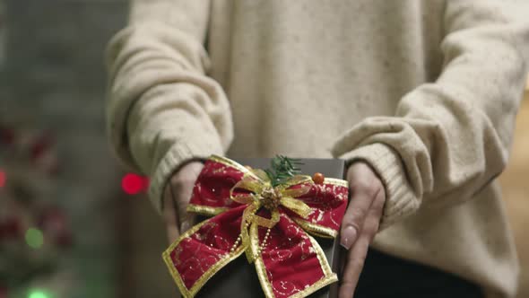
The pine sprig seen at (282, 169) has a depth from the camera of 1.03 meters.
distance from the pine sprig seen at (282, 169) to the surface at (211, 191) is roughly 0.09 meters
The Euclidean distance from the surface at (347, 95) to the surface at (217, 58) measures 0.23 meters.
